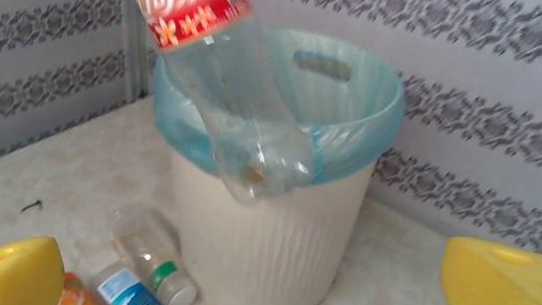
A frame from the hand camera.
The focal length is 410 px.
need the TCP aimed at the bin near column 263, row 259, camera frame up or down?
Down
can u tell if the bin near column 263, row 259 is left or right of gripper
Right
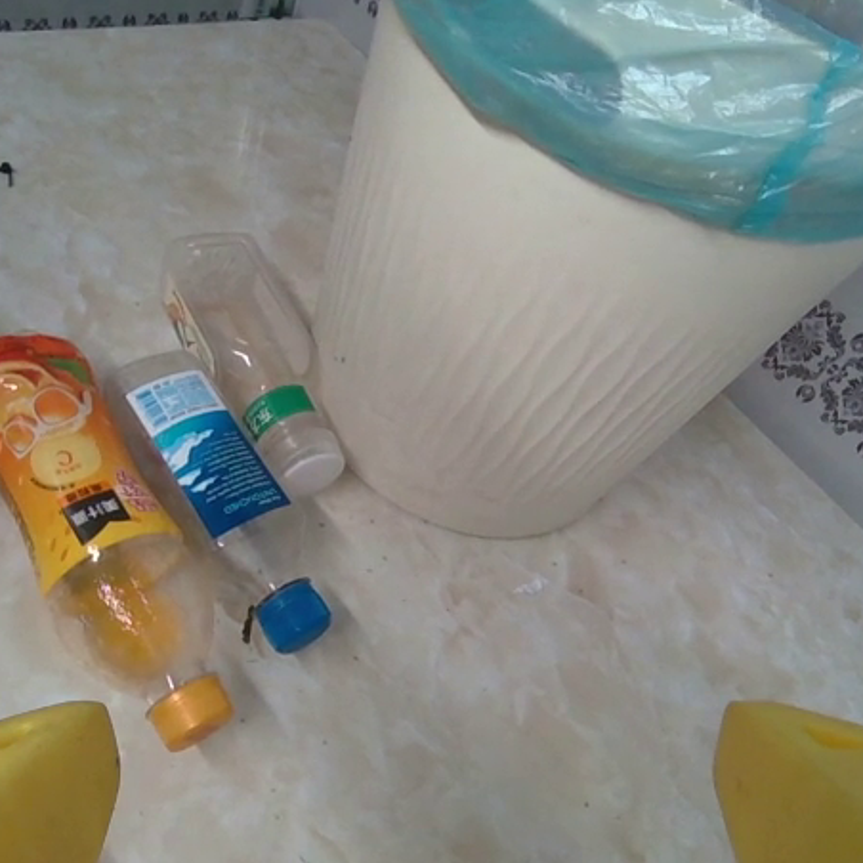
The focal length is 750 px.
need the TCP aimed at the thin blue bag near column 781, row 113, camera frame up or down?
Up
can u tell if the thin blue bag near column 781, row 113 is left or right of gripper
Right
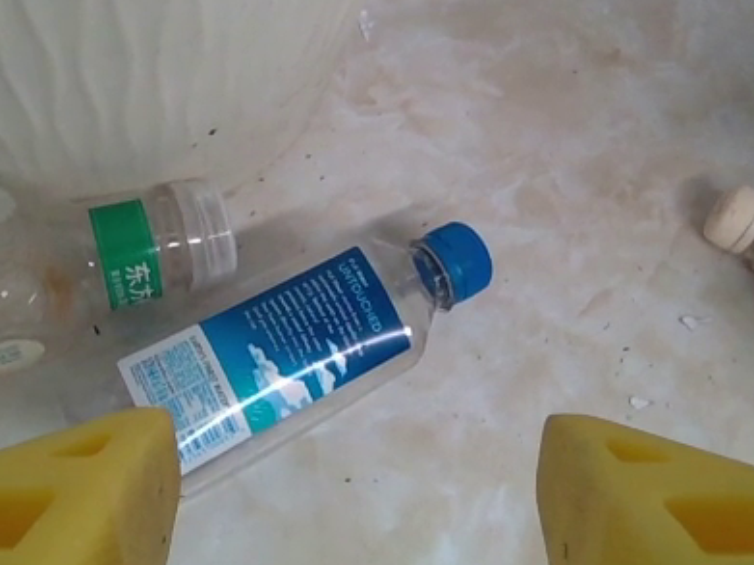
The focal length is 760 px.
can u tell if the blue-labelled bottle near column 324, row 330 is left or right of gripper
Left
